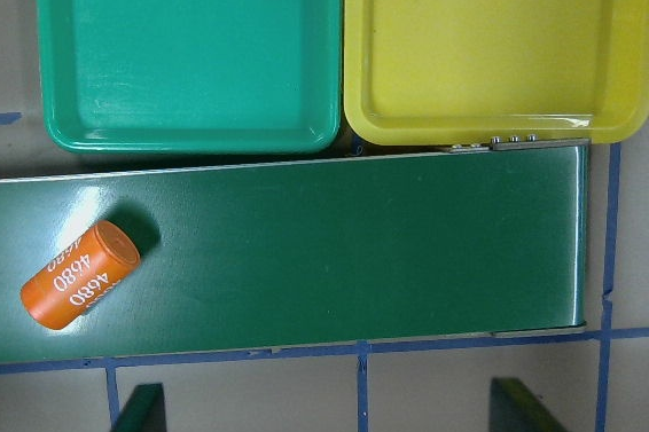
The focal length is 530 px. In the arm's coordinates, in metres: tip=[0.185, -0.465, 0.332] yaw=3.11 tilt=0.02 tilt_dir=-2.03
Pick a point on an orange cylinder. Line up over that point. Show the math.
Orange cylinder: pixel (102, 257)
Where the gripper would land: (298, 241)
Error right in the image ≈ -0.148 m
Error up in the image ≈ -0.006 m
Image right, in the arm's axes = (cos(yaw), sin(yaw)) = (cos(3.11), sin(3.11)) = (-1.000, 0.032)
Image up, in the arm's axes = (-sin(yaw), cos(yaw)) = (-0.032, -1.000)
Move = error right × image right + error up × image up = -0.148 × (-1.000, 0.032) + (-0.006) × (-0.032, -1.000) = (0.148, 0.001) m
New position = tip + move = (0.185, -0.465) + (0.148, 0.001) = (0.333, -0.464) m
Distance to move = √(0.148² + 0.001²) = 0.148 m
Lined up to begin with (within 0.02 m)? 0.148 ≥ 0.02, so no
